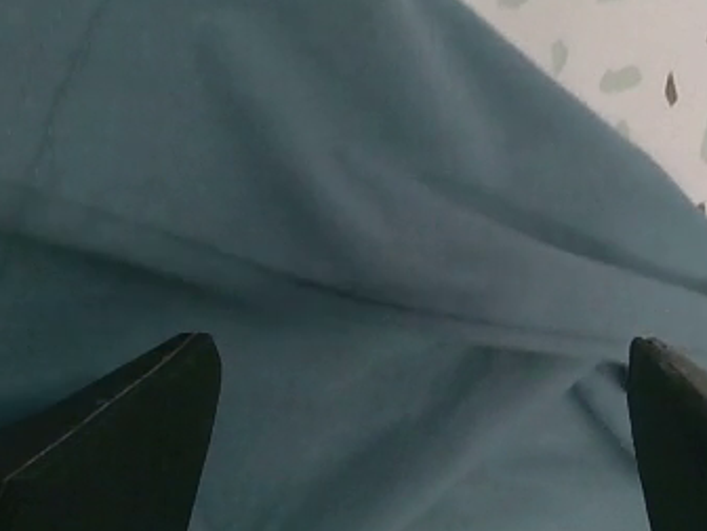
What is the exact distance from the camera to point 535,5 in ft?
0.636

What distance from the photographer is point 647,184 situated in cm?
20.8

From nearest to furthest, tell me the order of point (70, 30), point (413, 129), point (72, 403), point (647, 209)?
point (72, 403)
point (70, 30)
point (413, 129)
point (647, 209)

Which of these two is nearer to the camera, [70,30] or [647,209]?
[70,30]

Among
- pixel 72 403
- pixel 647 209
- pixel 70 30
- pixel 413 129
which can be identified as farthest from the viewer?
pixel 647 209

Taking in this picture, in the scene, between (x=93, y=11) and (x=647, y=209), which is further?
(x=647, y=209)

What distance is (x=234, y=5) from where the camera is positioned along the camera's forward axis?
0.541 feet

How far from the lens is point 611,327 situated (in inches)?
8.27

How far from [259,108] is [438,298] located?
0.061m

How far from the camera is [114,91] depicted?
0.161 meters

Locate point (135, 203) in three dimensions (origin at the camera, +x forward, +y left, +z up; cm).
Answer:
(16.5, 4.2, 1.2)

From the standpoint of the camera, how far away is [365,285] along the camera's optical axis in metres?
0.187

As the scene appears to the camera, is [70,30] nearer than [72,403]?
No

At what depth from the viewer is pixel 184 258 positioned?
0.565 ft

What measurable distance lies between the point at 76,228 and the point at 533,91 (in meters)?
0.106

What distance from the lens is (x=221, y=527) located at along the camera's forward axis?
19.2 cm

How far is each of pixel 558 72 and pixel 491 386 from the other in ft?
0.266

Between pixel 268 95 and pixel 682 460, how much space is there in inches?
4.20

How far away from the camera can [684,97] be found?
0.219 metres

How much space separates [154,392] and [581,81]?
136mm

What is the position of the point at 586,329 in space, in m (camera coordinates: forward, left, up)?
(0.207, -0.060, -0.017)

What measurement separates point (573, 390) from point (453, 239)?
0.063 metres

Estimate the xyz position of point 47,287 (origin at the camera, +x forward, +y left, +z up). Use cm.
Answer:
(16.6, 5.8, -0.4)
